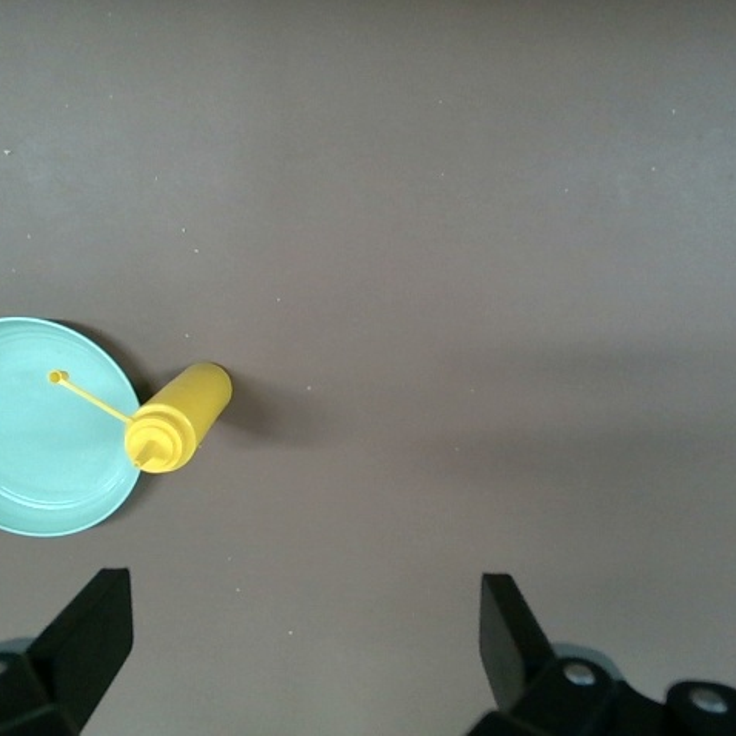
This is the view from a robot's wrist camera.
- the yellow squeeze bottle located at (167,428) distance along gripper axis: 8.6 in
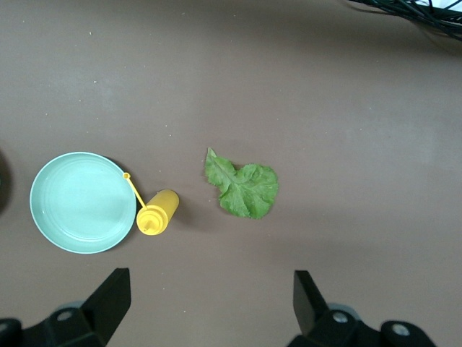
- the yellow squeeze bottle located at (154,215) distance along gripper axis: 9.7 in
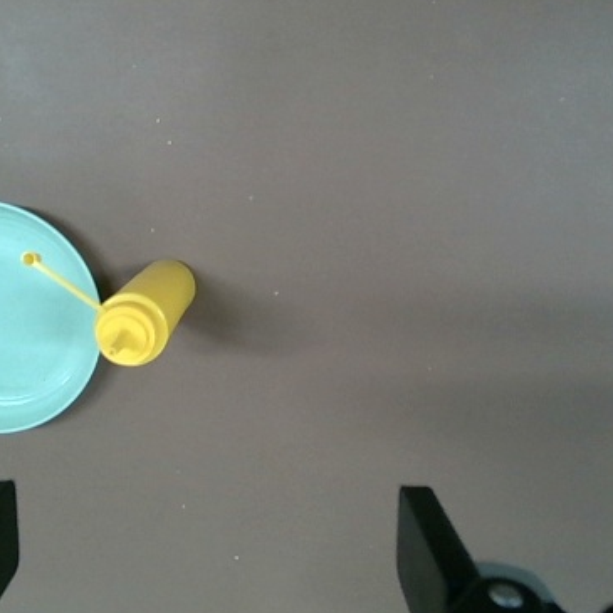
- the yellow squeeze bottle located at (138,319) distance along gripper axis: 9.4 in
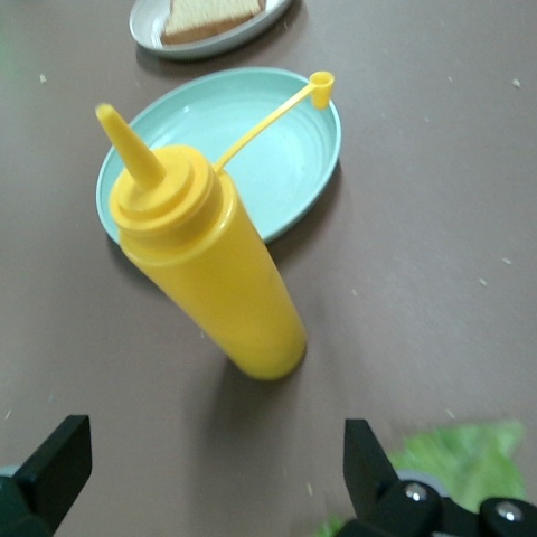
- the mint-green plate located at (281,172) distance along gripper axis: 7.2 in
